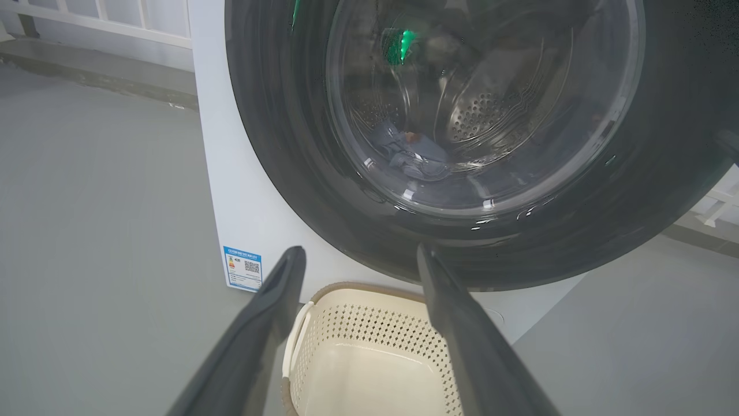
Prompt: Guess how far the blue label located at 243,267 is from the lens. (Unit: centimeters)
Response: Approximately 48.9 cm.

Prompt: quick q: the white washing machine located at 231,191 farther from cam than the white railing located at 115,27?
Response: Nope.

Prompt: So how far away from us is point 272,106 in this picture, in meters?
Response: Approximately 0.295 m.

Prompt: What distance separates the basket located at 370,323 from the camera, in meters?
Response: Approximately 0.494 m.

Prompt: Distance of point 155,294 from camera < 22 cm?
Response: Nope.

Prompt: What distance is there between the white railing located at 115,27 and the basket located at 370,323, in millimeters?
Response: Approximately 1383 mm.

